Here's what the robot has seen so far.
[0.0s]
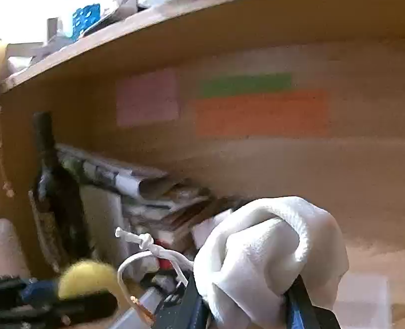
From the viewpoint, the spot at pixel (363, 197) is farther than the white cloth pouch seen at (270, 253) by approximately 261 mm.
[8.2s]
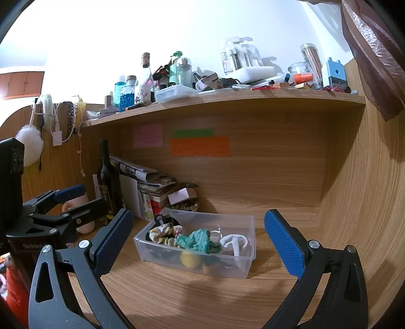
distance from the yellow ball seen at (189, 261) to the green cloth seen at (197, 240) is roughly 46 mm
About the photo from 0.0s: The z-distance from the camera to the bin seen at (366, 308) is 277 mm.
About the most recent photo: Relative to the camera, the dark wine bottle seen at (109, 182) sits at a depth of 392 mm.
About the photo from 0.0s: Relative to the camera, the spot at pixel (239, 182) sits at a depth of 460 mm.
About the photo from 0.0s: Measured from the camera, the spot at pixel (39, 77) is 351 mm away.
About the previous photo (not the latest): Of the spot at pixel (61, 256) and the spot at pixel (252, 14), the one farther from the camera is the spot at pixel (61, 256).
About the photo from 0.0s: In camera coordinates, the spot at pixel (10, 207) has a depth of 436 mm.
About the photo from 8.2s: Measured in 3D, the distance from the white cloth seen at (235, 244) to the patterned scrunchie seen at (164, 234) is 155 mm.
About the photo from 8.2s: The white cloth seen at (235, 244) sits 269 mm from the camera.
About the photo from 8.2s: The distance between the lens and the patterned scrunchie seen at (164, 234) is 319 mm.
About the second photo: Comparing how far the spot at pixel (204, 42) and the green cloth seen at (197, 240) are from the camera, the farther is the spot at pixel (204, 42).
